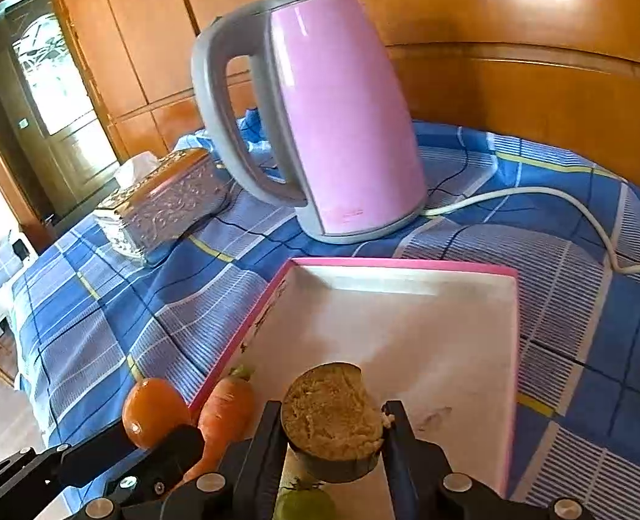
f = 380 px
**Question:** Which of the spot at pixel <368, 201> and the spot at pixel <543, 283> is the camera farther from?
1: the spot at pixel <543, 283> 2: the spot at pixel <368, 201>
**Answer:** 2

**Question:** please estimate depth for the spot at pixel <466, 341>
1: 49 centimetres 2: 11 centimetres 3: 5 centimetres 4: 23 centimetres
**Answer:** 4

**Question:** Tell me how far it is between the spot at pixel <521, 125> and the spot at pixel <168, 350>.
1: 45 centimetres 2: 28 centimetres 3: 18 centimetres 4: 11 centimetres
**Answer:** 1

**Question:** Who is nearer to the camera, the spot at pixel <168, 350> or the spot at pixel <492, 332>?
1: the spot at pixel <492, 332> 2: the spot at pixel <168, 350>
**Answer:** 1

